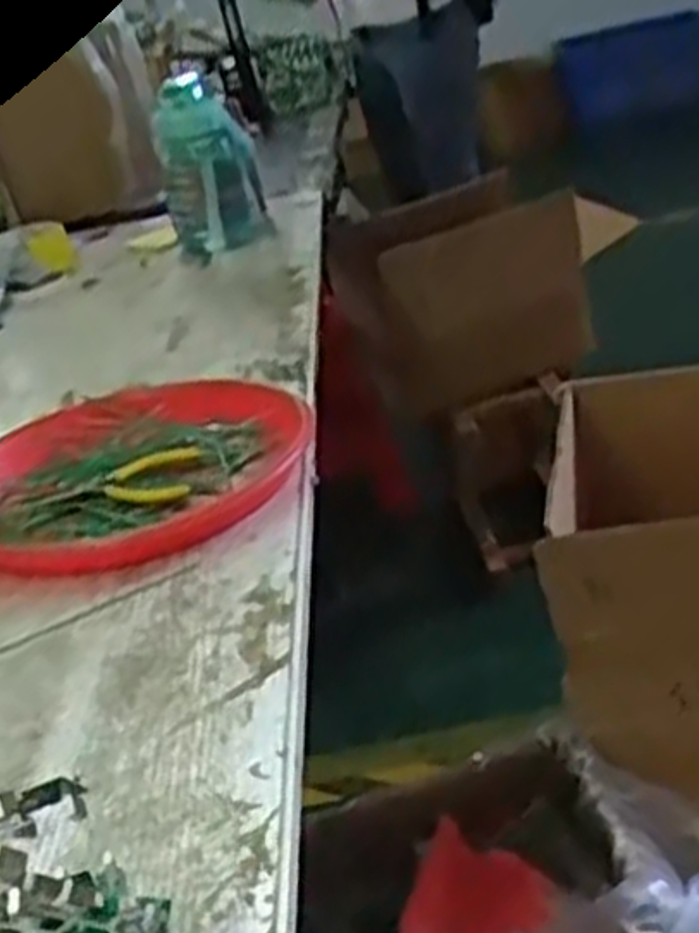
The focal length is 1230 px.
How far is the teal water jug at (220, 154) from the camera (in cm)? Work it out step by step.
Opposite edges: (185, 71), (228, 250)
True size ≈ 24.1 cm
Size in pixels = √((228 - 185)² + (250 - 71)²) = 184 px
Distance from the camera = focal length · true size / size in pixels = 1230 · 24.1 / 184 = 161.1 cm
